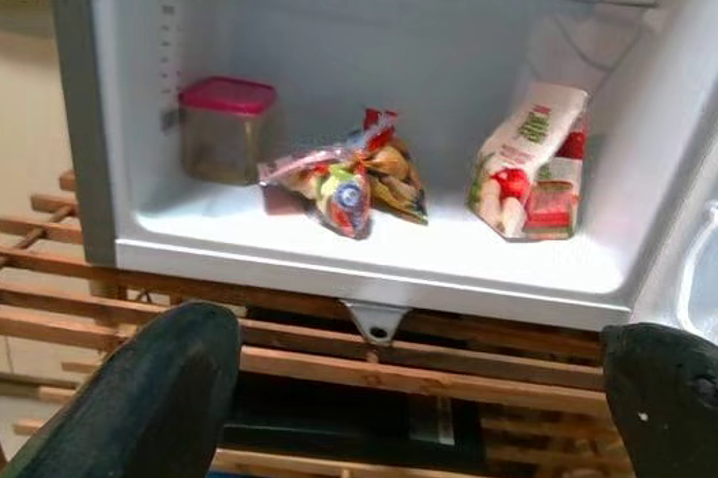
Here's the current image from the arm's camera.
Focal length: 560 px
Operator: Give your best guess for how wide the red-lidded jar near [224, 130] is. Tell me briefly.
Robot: Maybe 6.6 cm.
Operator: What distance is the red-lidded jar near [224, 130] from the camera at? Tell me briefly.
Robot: Looks like 43.9 cm.
